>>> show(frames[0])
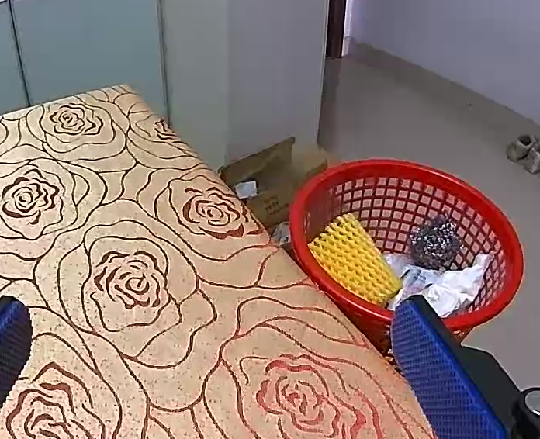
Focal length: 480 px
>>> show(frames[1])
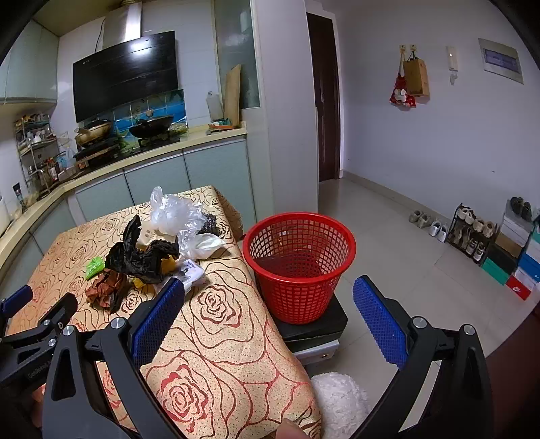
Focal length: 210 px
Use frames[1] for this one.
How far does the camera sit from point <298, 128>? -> 1.007 m.
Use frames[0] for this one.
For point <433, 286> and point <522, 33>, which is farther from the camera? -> Point <522, 33>.
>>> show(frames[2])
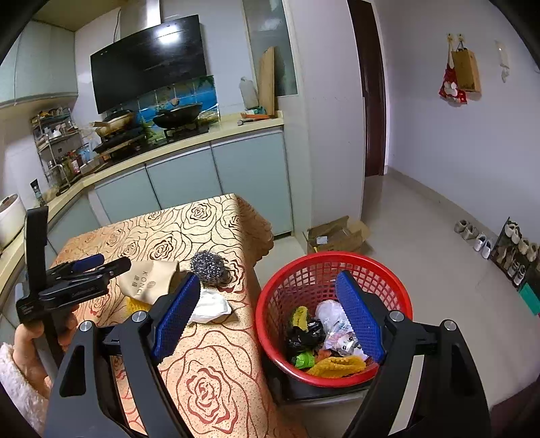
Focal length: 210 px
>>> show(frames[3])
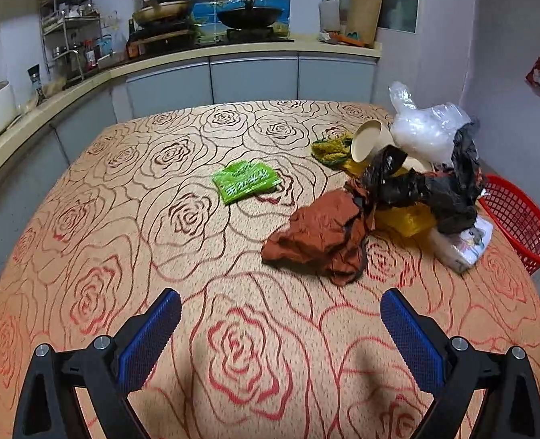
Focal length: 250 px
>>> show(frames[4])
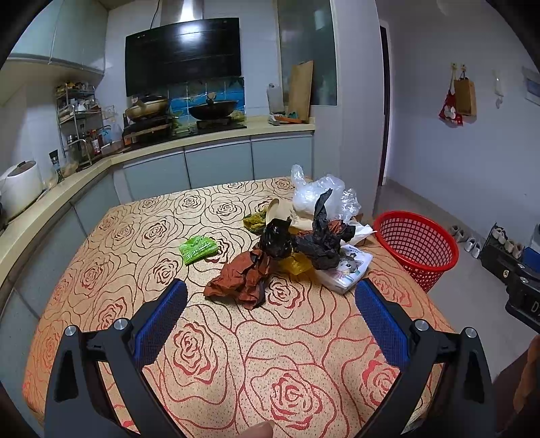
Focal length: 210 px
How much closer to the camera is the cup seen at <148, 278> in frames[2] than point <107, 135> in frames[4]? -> 0.787 m.
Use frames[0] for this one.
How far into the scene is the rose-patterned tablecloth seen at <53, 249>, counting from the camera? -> 0.344 m.
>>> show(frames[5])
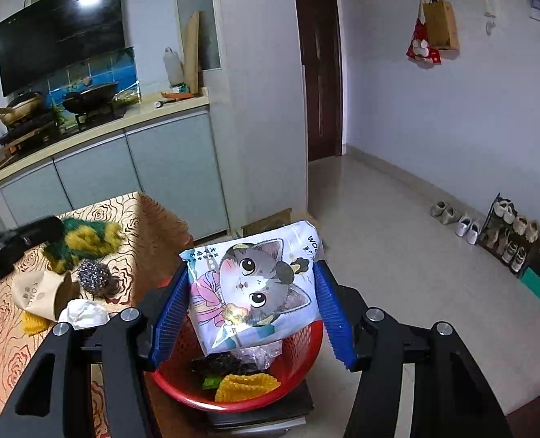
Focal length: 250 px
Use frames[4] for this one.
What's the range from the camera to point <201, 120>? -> 1.175 m.
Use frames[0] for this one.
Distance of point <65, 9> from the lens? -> 0.951 m.
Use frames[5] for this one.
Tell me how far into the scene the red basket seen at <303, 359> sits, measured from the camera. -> 0.221 m.
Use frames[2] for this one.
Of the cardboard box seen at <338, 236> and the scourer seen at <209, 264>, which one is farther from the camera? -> The cardboard box.
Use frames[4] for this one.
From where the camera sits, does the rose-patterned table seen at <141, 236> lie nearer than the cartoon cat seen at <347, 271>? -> No.
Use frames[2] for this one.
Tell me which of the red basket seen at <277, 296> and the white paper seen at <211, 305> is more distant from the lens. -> The red basket.
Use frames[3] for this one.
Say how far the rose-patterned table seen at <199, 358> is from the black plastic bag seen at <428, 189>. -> 0.202 m.
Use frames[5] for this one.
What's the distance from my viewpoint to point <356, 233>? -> 1.382 m.
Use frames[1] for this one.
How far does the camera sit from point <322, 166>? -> 2.320 m.
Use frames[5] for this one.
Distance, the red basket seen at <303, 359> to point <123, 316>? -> 0.204 m.
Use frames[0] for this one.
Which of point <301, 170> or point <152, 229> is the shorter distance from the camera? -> Point <152, 229>.
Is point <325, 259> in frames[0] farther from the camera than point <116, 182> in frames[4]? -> No.
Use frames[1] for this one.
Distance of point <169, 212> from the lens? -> 0.306 m.
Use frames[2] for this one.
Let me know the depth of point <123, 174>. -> 0.890 m.
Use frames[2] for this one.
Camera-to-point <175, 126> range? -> 1.073 m.
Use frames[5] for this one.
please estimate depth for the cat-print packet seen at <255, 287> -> 0.109 m.
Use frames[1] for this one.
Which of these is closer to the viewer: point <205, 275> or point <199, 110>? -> Point <205, 275>.
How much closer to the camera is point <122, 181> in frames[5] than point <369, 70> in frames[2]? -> 0.488 m.
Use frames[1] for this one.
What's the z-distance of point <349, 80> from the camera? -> 1.767 m.
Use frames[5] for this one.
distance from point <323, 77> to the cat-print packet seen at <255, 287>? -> 2.173 m.
